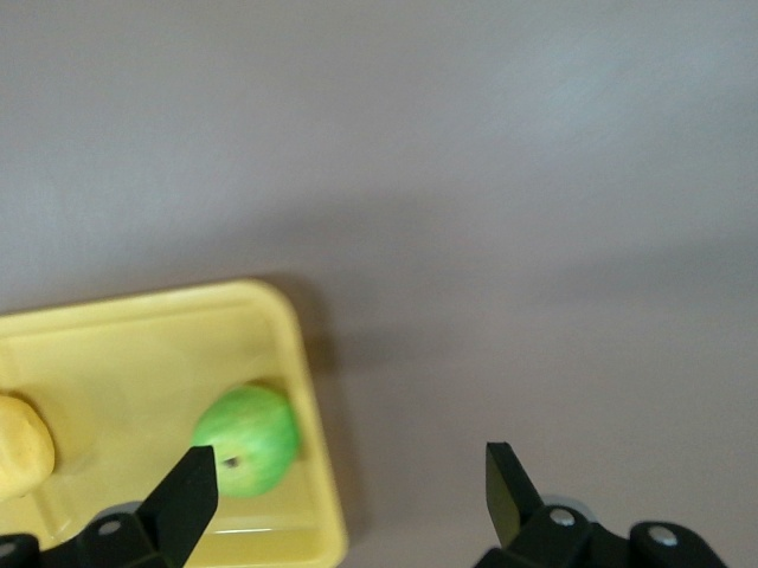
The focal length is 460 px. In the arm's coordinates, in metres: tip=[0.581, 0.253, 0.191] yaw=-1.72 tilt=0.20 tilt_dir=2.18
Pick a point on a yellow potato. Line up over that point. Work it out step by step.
Yellow potato: pixel (27, 452)
Spot straight below the gripper: (402, 300)
Offset right in the picture: about -0.319 m
Offset up in the picture: about -0.134 m
Picture right, in the arm's axes = (cos(yaw), sin(yaw)) = (cos(-1.72), sin(-1.72)) = (-0.149, -0.989)
Picture up, in the arm's axes = (-sin(yaw), cos(yaw)) = (0.989, -0.149)
Move = offset right * picture right + offset up * picture up = -0.319 * (-0.149, -0.989) + (-0.134) * (0.989, -0.149) = (-0.085, 0.335) m
Goal = tip + move = (0.581, 0.253) + (-0.085, 0.335) = (0.496, 0.588) m
Distance to move = sqrt((-0.085)^2 + 0.335^2) = 0.346 m
Lined up already (within 0.02 m)? 0.346 >= 0.02, so no
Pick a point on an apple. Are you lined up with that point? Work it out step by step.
Apple: pixel (249, 426)
Spot straight below the gripper: (402, 300)
Offset right in the picture: about -0.106 m
Offset up in the picture: about -0.082 m
Picture right, in the arm's axes = (cos(yaw), sin(yaw)) = (cos(-1.72), sin(-1.72)) = (-0.149, -0.989)
Picture up, in the arm's axes = (-sin(yaw), cos(yaw)) = (0.989, -0.149)
Move = offset right * picture right + offset up * picture up = -0.106 * (-0.149, -0.989) + (-0.082) * (0.989, -0.149) = (-0.065, 0.117) m
Goal = tip + move = (0.581, 0.253) + (-0.065, 0.117) = (0.516, 0.370) m
Distance to move = sqrt((-0.065)^2 + 0.117^2) = 0.134 m
Lined up (within 0.02 m)? 0.134 >= 0.02, so no
